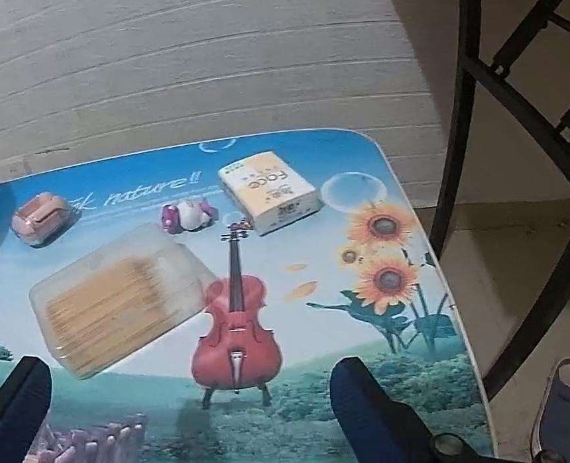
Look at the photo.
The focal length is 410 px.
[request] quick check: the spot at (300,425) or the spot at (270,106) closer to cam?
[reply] the spot at (300,425)
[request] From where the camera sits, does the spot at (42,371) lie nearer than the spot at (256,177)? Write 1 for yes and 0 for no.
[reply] 1
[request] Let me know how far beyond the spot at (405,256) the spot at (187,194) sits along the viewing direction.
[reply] 6.5 cm
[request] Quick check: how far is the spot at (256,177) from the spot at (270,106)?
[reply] 54.9 cm
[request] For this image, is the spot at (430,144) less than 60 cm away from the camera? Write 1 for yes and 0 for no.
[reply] 0
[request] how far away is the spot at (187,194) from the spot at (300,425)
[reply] 20.3 cm
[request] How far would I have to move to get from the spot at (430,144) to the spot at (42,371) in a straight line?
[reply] 90.0 cm
